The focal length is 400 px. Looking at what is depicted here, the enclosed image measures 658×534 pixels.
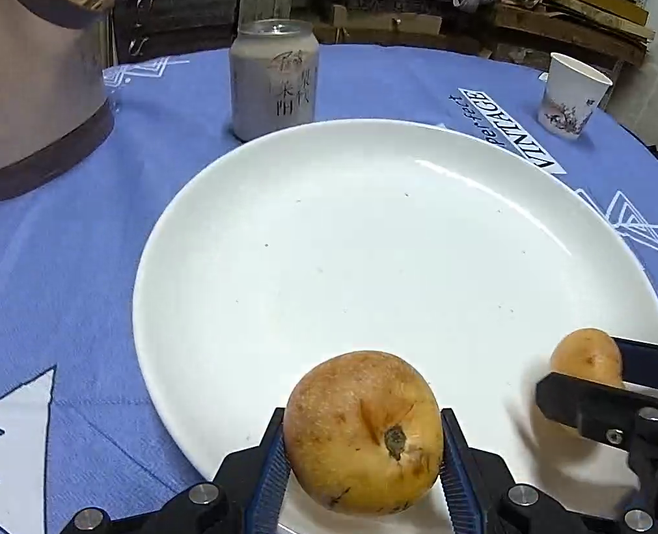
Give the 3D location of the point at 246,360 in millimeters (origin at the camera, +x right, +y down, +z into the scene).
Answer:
(-34, 38, 160)

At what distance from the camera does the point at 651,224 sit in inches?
10.96

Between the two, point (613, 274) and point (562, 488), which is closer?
point (562, 488)

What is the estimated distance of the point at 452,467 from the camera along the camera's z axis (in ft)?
0.282

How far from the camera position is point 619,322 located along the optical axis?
0.571 ft

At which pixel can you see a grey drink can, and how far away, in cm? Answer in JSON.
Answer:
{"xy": [274, 78], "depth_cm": 25.2}

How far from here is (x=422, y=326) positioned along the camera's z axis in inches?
7.15

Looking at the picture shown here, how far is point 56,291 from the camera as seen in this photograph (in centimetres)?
19.0

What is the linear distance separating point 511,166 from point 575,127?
0.674 feet

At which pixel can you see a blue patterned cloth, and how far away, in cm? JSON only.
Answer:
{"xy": [38, 278], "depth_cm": 19.6}

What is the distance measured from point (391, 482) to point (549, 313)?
0.151 metres

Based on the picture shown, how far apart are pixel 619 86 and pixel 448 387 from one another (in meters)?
1.838

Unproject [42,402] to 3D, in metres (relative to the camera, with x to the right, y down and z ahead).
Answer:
(-0.137, 0.058, 0.145)

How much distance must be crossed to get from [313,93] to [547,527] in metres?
0.293

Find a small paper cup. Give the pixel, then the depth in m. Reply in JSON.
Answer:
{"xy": [575, 96], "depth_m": 0.334}

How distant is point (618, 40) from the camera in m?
1.026

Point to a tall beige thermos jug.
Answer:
[15,38]

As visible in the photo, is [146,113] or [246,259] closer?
[246,259]

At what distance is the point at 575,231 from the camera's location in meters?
0.218

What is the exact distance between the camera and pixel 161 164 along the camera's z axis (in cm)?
27.3
